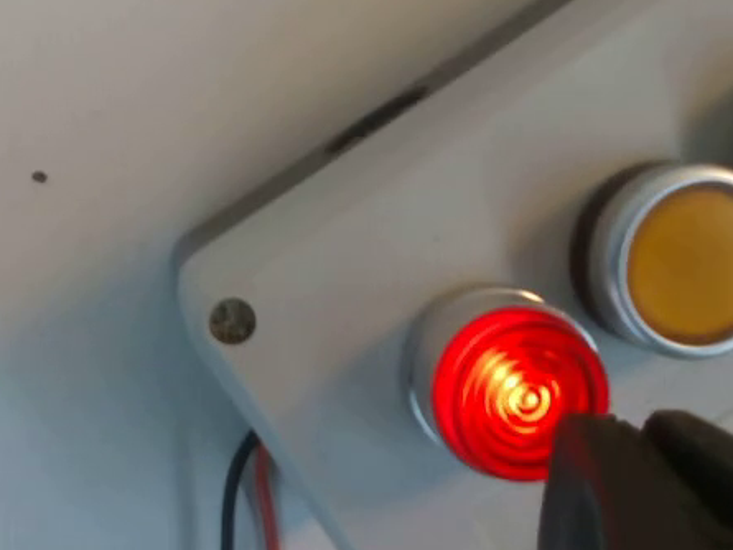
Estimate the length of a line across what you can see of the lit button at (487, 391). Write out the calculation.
True span ≈ 2.4 cm
Opposite edges: (442, 441), (559, 312)
Span in the image = √((559 - 442)² + (441 - 312)²) = 174 px
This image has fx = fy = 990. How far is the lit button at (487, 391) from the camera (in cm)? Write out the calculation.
Distance from the camera = focal length × true span / span in the image = 990 × 2.4 / 174 = 13.7 cm
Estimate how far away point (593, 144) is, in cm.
15.0
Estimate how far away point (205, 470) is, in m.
0.221
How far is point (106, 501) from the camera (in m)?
0.219
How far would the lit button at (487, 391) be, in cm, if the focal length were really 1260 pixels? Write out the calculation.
Distance from the camera = focal length × true span / span in the image = 1260 × 2.4 / 174 = 17.4 cm
